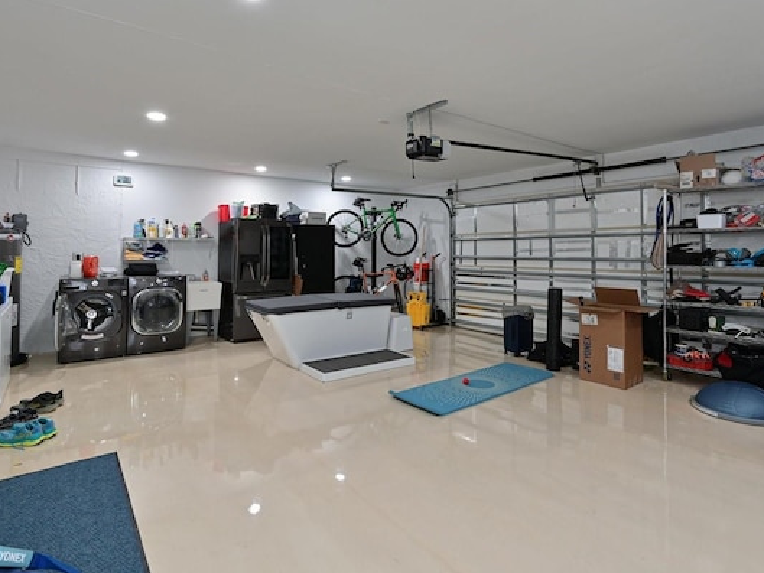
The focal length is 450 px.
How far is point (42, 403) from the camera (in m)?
3.854
